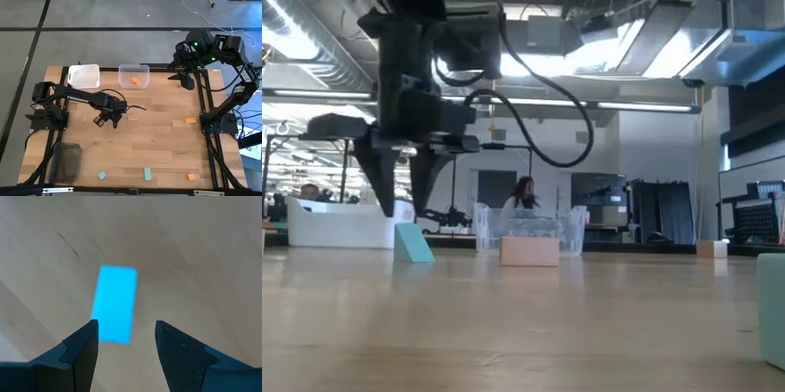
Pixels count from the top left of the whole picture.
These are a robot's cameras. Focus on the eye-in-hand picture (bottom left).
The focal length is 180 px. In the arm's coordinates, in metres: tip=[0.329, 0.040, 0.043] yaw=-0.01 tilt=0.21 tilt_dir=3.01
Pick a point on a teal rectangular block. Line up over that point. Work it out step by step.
Teal rectangular block: pixel (114, 304)
Going straight down, the gripper lands at: (132, 314)
Offset right in the picture ≈ -0.014 m
Offset up in the picture ≈ 0.006 m
Picture right, in the arm's axes = (cos(yaw), sin(yaw)) = (cos(-0.01), sin(-0.01)) = (1.000, -0.010)
Picture up, in the arm's axes = (-sin(yaw), cos(yaw)) = (0.010, 1.000)
Move = offset right × picture right + offset up × picture up = -0.014 × (1.000, -0.010) + 0.006 × (0.010, 1.000) = (-0.014, 0.006) m
Target = tip + move = (0.329, 0.040) + (-0.014, 0.006) = (0.315, 0.046) m
Distance to move = √((-0.014)² + 0.006²) = 0.015 m
Lined up already (within 0.02 m)? 0.015 < 0.02, so yes
